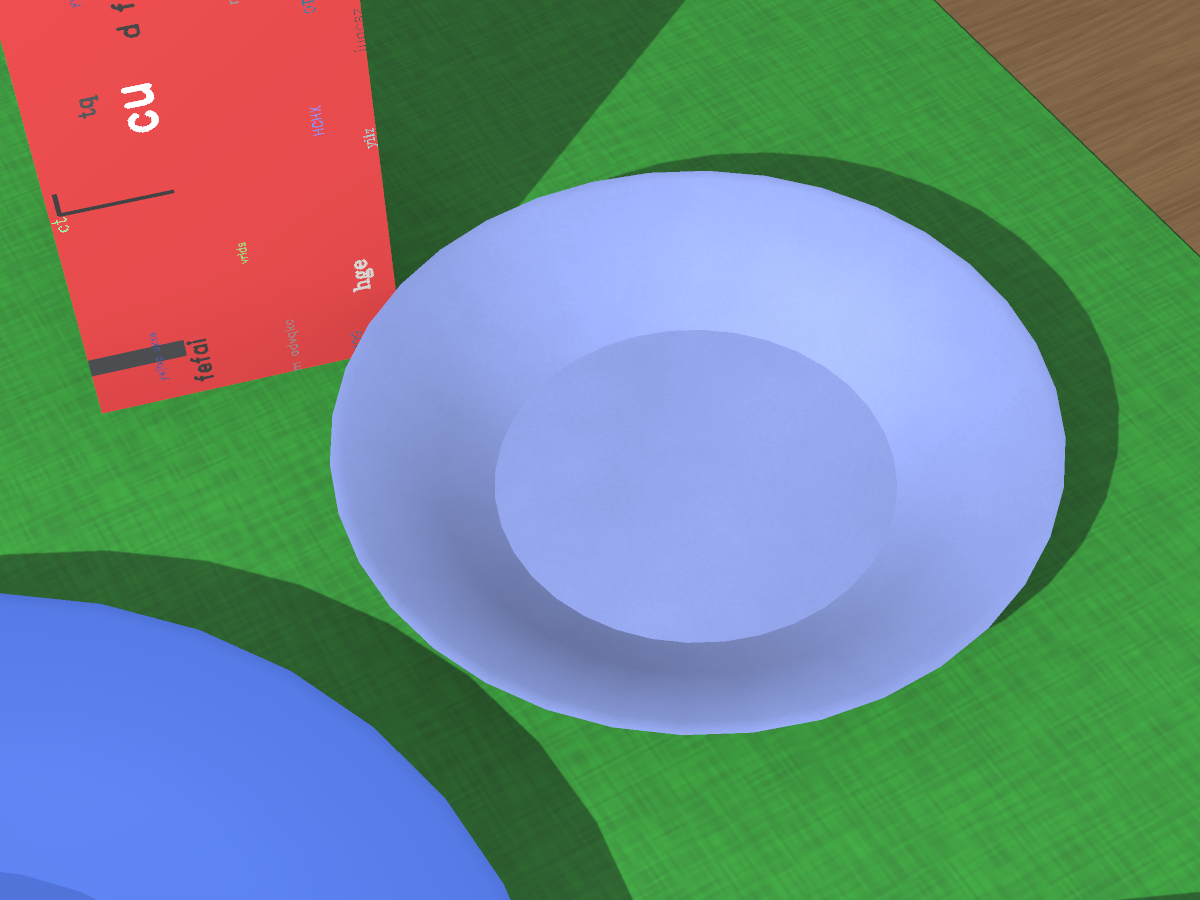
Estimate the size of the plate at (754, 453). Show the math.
Real size: about 15.9 cm
Endpoints: (330, 453), (1064, 453)
Apparent size = 1064 - 330 = 734 px
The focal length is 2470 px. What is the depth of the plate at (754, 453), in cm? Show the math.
Distance = focal length * real size / apparent size = 2470 * 15.9 / 734 = 53.5 cm
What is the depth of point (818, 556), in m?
0.540
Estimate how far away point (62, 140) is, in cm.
51.1
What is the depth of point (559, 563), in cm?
54.0
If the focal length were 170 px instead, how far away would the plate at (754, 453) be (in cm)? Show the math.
Distance = focal length * real size / apparent size = 170 * 15.9 / 734 = 3.7 cm
